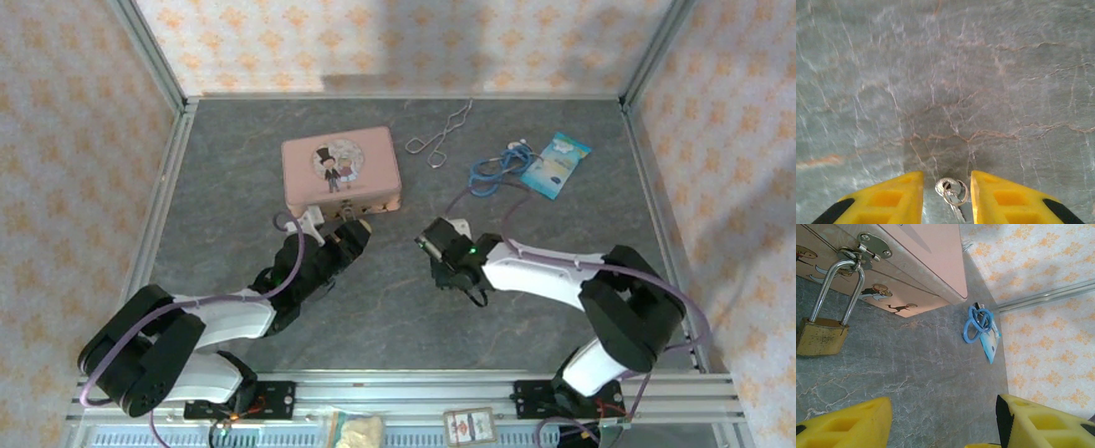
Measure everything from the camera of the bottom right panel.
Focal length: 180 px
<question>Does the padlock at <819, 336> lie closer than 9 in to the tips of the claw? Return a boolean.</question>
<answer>true</answer>
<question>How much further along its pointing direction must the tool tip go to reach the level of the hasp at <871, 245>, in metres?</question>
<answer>0.051 m</answer>
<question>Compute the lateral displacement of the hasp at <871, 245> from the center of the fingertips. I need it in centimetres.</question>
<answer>left by 4.4 cm</answer>
